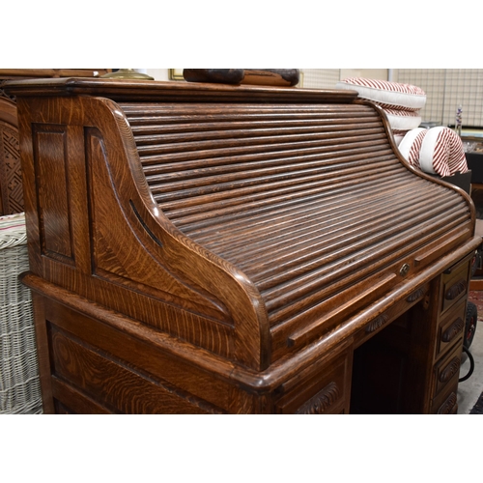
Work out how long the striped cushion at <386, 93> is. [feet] 1.4
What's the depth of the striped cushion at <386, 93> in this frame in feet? 12.8
